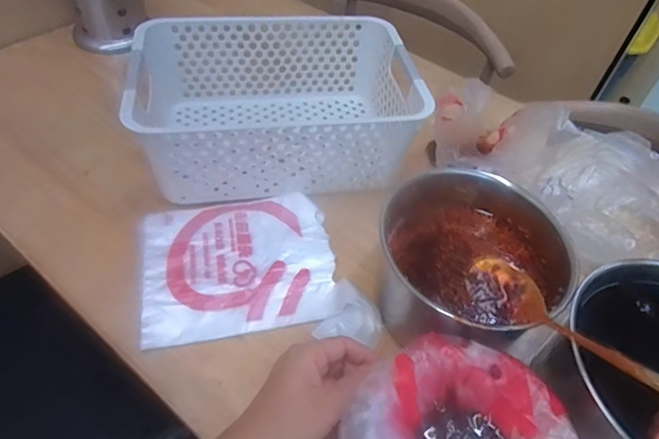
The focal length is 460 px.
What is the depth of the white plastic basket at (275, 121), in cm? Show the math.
Edges: (118, 113), (433, 103)
Actual size ≈ 36.8 cm
Size in pixels = √((433 - 118)² + (113 - 103)²) = 315 px
Distance = focal length · actual size / size in pixels = 460 · 36.8 / 315 = 53.7 cm
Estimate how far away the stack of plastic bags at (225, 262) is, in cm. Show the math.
Edges: (141, 287), (335, 258)
Actual size ≈ 19.4 cm
Size in pixels = √((335 - 141)² + (287 - 258)²) = 196 px
Distance = focal length · actual size / size in pixels = 460 · 19.4 / 196 = 45.5 cm
